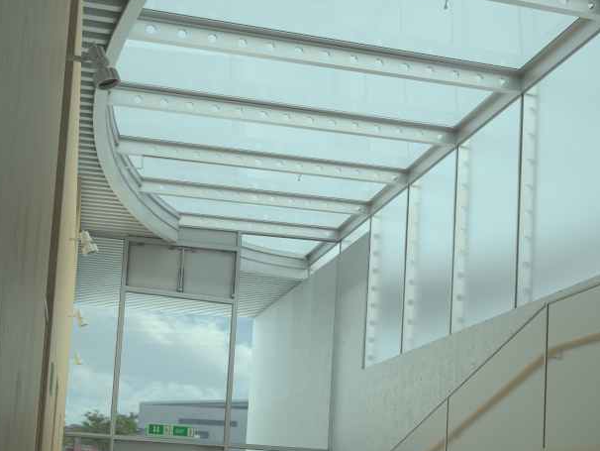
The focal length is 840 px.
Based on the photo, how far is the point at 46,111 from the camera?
2.41m

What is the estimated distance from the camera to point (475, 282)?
34.3 ft

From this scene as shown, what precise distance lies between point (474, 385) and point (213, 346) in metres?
9.22

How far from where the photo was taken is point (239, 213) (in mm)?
15711

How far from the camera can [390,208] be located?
14.0 meters

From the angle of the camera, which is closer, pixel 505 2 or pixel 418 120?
pixel 505 2

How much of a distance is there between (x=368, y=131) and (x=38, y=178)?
369 inches

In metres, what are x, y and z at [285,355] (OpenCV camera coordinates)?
(-0.28, 2.37, 15.54)

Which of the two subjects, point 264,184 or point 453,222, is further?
point 264,184

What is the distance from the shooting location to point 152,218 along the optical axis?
14.6 metres

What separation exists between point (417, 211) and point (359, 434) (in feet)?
12.4

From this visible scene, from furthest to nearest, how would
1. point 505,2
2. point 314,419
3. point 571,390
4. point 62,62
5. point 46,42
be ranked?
1. point 314,419
2. point 505,2
3. point 571,390
4. point 62,62
5. point 46,42

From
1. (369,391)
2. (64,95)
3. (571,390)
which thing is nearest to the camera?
(64,95)

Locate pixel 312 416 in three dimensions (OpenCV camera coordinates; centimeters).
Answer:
(21, 350, 1532)

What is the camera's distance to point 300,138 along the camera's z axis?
12180 mm

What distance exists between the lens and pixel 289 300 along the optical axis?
15.9 meters

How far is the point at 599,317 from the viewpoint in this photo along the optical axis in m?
5.10

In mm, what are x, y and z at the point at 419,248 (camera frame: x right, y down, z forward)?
(1741, 334, 12469)

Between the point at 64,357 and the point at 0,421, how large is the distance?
25.8ft

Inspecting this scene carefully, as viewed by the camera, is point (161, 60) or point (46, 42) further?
point (161, 60)

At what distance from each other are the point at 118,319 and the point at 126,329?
0.70 ft

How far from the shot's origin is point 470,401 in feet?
21.5

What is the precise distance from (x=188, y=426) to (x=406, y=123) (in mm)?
6618
